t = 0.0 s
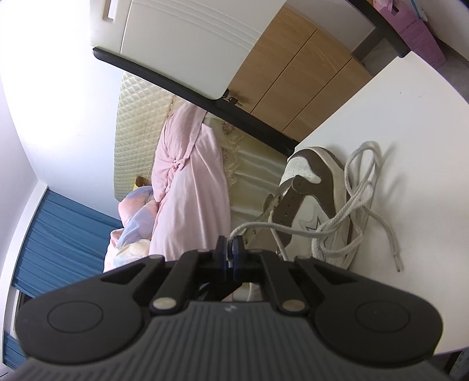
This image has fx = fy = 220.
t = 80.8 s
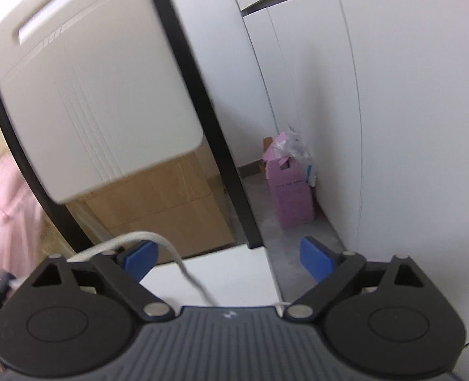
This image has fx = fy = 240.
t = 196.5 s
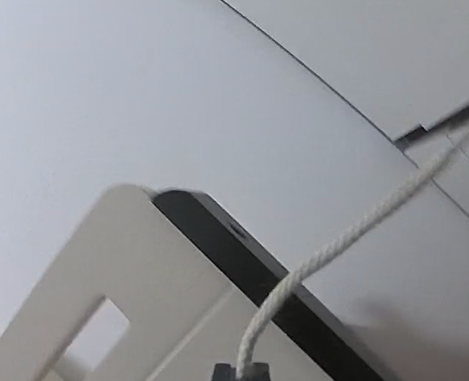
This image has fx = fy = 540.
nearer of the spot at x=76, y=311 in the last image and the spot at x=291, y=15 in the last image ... spot at x=76, y=311 in the last image
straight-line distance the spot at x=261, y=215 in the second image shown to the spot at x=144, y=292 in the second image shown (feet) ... 3.2
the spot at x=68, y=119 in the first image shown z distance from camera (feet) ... 4.7
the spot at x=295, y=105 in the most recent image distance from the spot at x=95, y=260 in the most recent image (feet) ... 2.5
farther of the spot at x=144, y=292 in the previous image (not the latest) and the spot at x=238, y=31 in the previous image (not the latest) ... spot at x=238, y=31 in the previous image (not the latest)
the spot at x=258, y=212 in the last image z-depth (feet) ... 3.5
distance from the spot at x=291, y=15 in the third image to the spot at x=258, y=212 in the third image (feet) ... 1.4
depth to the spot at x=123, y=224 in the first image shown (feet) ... 4.2
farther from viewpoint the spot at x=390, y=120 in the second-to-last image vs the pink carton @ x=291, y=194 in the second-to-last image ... pink carton @ x=291, y=194 in the second-to-last image
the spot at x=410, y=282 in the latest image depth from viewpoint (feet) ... 3.4
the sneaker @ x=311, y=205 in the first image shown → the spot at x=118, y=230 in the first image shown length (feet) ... 4.8
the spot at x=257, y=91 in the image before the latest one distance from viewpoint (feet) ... 3.4
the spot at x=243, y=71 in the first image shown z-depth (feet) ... 2.0
